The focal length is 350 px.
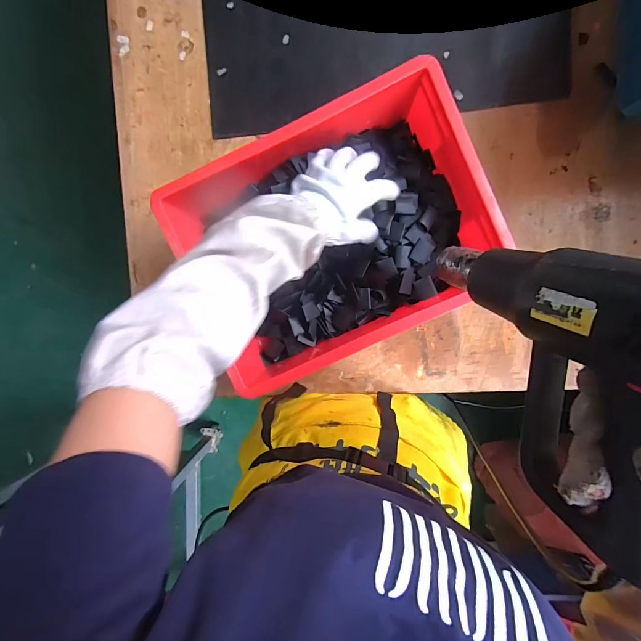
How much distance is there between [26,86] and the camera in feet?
4.536

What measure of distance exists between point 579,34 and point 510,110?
0.136 meters

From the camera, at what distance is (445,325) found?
606 mm

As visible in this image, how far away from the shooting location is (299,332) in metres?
0.558

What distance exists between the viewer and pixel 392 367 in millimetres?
614

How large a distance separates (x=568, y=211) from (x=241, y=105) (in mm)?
569

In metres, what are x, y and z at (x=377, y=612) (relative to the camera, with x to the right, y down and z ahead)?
(0.030, 0.154, 0.186)

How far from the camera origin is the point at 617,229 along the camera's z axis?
22.36 inches

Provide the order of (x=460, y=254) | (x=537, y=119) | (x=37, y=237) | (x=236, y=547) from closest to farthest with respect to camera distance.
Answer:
(x=236, y=547), (x=460, y=254), (x=537, y=119), (x=37, y=237)

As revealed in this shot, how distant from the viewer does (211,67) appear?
0.584 meters

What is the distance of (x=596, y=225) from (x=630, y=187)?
7.6cm

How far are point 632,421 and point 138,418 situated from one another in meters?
0.308

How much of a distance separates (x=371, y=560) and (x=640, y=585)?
0.161 metres

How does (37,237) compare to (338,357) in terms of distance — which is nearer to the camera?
(338,357)

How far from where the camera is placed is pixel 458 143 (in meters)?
0.443

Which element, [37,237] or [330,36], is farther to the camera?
[37,237]

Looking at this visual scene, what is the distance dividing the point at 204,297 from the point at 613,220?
646 mm

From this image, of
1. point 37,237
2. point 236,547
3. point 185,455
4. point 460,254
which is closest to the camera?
point 236,547

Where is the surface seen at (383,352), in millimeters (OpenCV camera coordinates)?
(108, 55, 609)

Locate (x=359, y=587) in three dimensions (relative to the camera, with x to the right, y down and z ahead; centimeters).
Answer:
(2.1, 14.4, 19.1)

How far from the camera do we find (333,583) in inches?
7.32

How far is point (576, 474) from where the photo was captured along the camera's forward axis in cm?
22.2

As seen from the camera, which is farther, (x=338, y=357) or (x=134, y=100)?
(x=134, y=100)
